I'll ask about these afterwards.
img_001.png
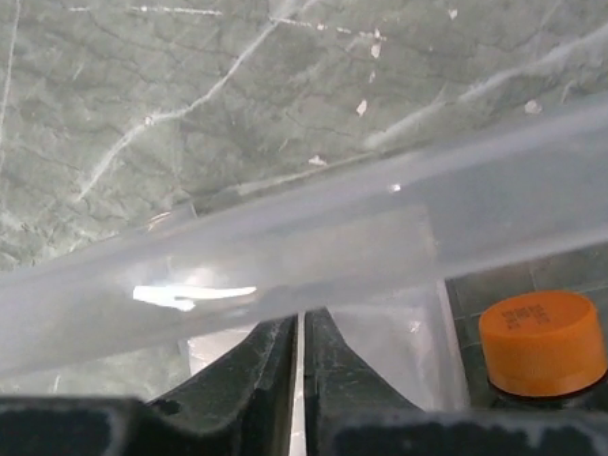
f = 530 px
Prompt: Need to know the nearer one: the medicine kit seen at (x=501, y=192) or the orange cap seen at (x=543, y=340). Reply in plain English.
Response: Of the medicine kit seen at (x=501, y=192) and the orange cap seen at (x=543, y=340), the shallower in depth is the orange cap.

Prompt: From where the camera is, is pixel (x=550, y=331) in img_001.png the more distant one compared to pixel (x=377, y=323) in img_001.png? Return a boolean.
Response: False

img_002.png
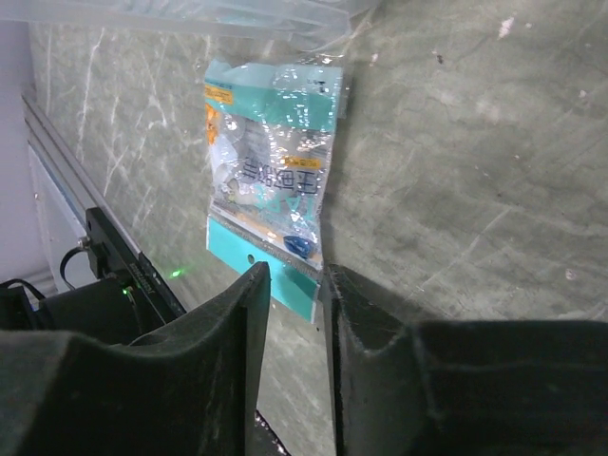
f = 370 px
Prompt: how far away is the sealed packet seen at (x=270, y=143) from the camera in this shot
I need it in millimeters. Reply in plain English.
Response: The picture puts the sealed packet seen at (x=270, y=143) at a depth of 139 mm.

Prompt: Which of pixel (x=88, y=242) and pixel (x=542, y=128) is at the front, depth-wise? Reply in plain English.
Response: When pixel (x=88, y=242) and pixel (x=542, y=128) are compared by distance to the camera, the closer is pixel (x=542, y=128).

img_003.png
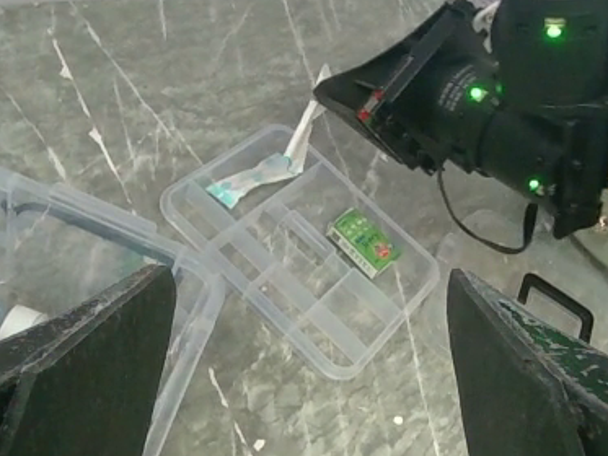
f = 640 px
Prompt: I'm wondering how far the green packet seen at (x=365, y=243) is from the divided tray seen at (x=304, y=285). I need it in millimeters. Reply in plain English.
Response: The distance separating the divided tray seen at (x=304, y=285) and the green packet seen at (x=365, y=243) is roughly 78 mm.

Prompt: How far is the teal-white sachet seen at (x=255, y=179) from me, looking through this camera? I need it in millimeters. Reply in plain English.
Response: From where the picture was taken, the teal-white sachet seen at (x=255, y=179) is about 570 mm away.

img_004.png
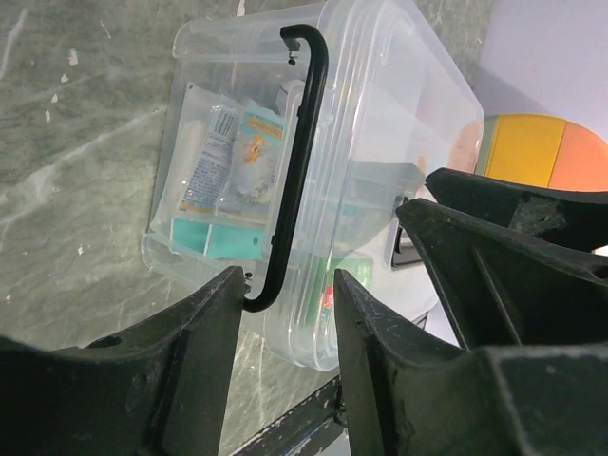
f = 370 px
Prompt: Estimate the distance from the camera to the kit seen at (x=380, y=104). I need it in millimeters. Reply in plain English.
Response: Seen from the camera, the kit seen at (x=380, y=104) lies at a depth of 164 mm.

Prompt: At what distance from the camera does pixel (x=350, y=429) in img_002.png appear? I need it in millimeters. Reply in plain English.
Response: Pixel (x=350, y=429) in img_002.png sits 69 mm from the camera.

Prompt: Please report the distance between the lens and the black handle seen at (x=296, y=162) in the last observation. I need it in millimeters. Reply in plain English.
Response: The distance from the camera to the black handle seen at (x=296, y=162) in the last observation comes out to 135 mm.

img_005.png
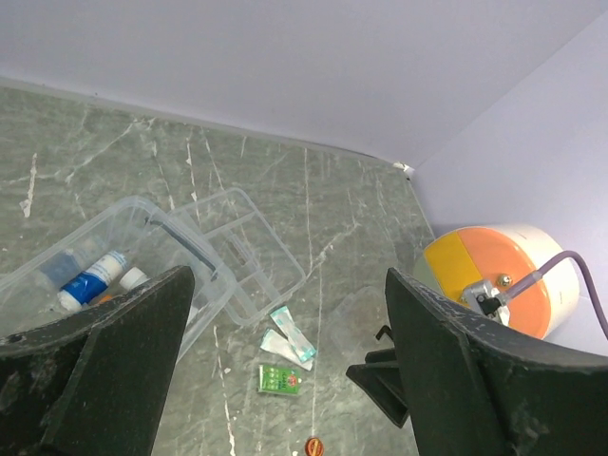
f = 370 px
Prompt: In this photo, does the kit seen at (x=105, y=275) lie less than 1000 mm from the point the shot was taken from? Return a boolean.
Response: True

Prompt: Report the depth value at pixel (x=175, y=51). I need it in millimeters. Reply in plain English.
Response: From the lens, pixel (x=175, y=51) is about 592 mm away.

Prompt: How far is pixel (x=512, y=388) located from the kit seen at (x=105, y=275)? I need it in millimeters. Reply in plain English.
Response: The kit seen at (x=105, y=275) lies at a distance from pixel (x=512, y=388) of about 475 mm.

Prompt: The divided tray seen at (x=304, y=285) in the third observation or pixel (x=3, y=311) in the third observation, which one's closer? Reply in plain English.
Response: Comparing how far pixel (x=3, y=311) in the third observation and the divided tray seen at (x=304, y=285) in the third observation are from the camera, the nearer is pixel (x=3, y=311) in the third observation.

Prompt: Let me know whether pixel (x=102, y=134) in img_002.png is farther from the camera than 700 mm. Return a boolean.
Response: False

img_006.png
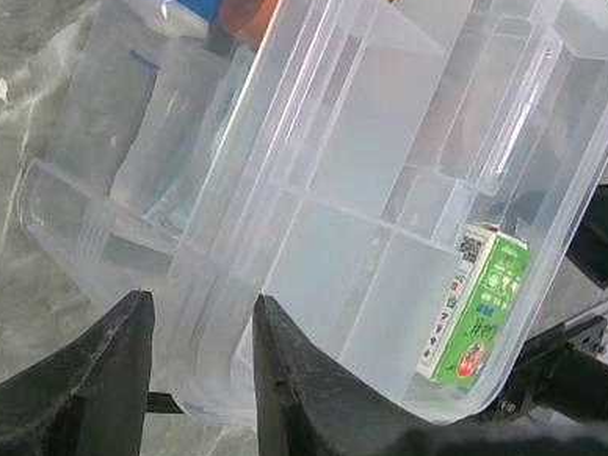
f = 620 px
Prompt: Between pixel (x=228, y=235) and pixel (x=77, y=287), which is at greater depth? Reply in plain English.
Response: In terms of distance to the camera, between pixel (x=228, y=235) and pixel (x=77, y=287) the larger belongs to pixel (x=77, y=287).

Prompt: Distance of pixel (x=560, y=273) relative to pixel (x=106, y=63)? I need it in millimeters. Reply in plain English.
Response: Measured in 3D, the distance from pixel (x=106, y=63) to pixel (x=560, y=273) is 486 mm.

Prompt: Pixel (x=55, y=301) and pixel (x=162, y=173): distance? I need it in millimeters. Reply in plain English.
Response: The distance from pixel (x=55, y=301) to pixel (x=162, y=173) is 70 mm.

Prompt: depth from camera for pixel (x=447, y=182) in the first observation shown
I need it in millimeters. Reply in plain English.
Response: The range from the camera to pixel (x=447, y=182) in the first observation shown is 149 mm.

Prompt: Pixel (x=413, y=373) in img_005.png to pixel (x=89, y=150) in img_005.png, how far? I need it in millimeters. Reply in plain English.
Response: Measured in 3D, the distance from pixel (x=413, y=373) in img_005.png to pixel (x=89, y=150) in img_005.png is 597 mm.

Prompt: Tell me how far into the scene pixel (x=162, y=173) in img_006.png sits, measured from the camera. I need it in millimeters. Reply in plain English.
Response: Pixel (x=162, y=173) in img_006.png lies at roughly 249 mm from the camera.

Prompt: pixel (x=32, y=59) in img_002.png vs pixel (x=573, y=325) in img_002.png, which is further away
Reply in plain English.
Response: Of the pair pixel (x=32, y=59) in img_002.png and pixel (x=573, y=325) in img_002.png, the one farther out is pixel (x=32, y=59) in img_002.png.

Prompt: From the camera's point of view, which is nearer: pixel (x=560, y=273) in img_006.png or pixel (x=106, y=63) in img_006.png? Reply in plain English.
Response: Of pixel (x=560, y=273) in img_006.png and pixel (x=106, y=63) in img_006.png, nearest the camera position is pixel (x=106, y=63) in img_006.png.

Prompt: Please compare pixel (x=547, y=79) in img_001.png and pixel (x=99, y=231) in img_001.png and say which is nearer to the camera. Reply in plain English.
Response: Between pixel (x=547, y=79) in img_001.png and pixel (x=99, y=231) in img_001.png, the one more in the foreground is pixel (x=547, y=79) in img_001.png.

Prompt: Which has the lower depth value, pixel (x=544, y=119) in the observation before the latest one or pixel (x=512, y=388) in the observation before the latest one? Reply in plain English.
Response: Between pixel (x=544, y=119) in the observation before the latest one and pixel (x=512, y=388) in the observation before the latest one, the one closer to the camera is pixel (x=512, y=388) in the observation before the latest one.

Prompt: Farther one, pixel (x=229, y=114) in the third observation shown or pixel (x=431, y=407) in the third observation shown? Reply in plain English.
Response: Given pixel (x=229, y=114) in the third observation shown and pixel (x=431, y=407) in the third observation shown, the farther one from the lens is pixel (x=229, y=114) in the third observation shown.

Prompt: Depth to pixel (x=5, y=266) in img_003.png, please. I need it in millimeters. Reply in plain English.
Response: From the lens, pixel (x=5, y=266) in img_003.png is about 454 mm away.

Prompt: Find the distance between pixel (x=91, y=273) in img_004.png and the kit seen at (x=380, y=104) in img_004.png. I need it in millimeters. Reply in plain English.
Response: The real-world distance between pixel (x=91, y=273) in img_004.png and the kit seen at (x=380, y=104) in img_004.png is approximately 180 mm.

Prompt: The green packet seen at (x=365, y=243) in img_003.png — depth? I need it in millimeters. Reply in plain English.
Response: The z-distance from the camera to the green packet seen at (x=365, y=243) in img_003.png is 571 mm.

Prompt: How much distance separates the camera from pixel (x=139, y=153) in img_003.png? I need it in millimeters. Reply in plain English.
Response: Relative to the camera, pixel (x=139, y=153) in img_003.png sits at a depth of 545 mm.

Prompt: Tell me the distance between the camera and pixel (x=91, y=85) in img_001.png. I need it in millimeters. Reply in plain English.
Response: The distance from the camera to pixel (x=91, y=85) in img_001.png is 176 mm.

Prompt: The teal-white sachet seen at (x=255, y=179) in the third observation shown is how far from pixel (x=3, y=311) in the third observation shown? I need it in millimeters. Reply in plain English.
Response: In the real scene, pixel (x=3, y=311) in the third observation shown and the teal-white sachet seen at (x=255, y=179) in the third observation shown are separated by 229 mm, point to point.

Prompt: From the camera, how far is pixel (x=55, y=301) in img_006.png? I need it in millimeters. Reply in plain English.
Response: The depth of pixel (x=55, y=301) in img_006.png is 247 mm.

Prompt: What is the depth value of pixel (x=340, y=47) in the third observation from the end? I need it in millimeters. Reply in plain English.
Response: Looking through the camera, pixel (x=340, y=47) in the third observation from the end is about 140 mm away.

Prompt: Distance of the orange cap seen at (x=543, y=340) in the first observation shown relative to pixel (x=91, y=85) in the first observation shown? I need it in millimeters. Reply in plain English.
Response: Taking depth into account, pixel (x=91, y=85) in the first observation shown and the orange cap seen at (x=543, y=340) in the first observation shown are 154 mm apart.

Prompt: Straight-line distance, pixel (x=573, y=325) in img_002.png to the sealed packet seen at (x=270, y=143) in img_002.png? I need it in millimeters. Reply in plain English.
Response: The estimated distance from the sealed packet seen at (x=270, y=143) in img_002.png to pixel (x=573, y=325) in img_002.png is 119 mm.

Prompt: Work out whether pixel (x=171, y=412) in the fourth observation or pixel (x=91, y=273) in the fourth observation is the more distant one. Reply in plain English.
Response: Measured from the camera, the farther of pixel (x=171, y=412) in the fourth observation and pixel (x=91, y=273) in the fourth observation is pixel (x=91, y=273) in the fourth observation.

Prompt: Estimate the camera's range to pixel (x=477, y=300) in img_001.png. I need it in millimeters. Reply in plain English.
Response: Pixel (x=477, y=300) in img_001.png appears at a camera distance of 158 mm.

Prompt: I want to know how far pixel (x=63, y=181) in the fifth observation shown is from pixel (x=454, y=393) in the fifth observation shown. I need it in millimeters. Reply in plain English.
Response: The direct distance between pixel (x=63, y=181) in the fifth observation shown and pixel (x=454, y=393) in the fifth observation shown works out to 577 mm.

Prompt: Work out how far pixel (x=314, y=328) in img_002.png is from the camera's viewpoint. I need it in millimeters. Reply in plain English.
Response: The distance from the camera to pixel (x=314, y=328) in img_002.png comes out to 170 mm.

